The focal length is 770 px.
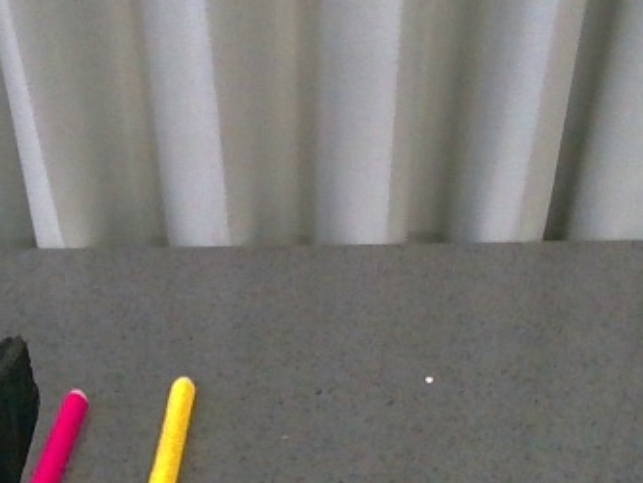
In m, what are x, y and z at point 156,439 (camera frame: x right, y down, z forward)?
(-0.101, 0.121, 0.470)

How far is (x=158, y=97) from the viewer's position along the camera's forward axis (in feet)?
2.002

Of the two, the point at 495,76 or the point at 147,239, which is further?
the point at 147,239

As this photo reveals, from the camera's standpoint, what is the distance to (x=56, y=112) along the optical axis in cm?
59.5

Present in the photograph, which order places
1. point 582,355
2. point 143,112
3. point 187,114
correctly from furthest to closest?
point 143,112 → point 187,114 → point 582,355

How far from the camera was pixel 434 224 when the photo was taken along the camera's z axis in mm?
710

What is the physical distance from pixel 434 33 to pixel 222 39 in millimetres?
169

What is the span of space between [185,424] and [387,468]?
0.124m

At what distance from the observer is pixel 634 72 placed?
591mm

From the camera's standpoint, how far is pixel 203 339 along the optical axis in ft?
1.812

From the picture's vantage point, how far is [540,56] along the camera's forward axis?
1.862 feet

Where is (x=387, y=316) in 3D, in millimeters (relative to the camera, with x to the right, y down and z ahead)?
(49, 55, 580)

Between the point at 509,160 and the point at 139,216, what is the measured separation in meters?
0.335

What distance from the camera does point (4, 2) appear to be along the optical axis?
1.711ft

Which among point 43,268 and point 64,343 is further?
point 43,268

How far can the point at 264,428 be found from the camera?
479 millimetres

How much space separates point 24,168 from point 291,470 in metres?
0.341

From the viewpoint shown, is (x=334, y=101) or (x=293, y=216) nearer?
(x=334, y=101)

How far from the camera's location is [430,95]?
25.12 inches

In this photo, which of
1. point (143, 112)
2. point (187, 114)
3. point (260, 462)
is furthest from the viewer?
point (143, 112)

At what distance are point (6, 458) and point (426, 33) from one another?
540 mm

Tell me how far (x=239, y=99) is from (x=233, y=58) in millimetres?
36

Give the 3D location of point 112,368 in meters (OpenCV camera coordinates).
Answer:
(-0.144, 0.087, 0.525)
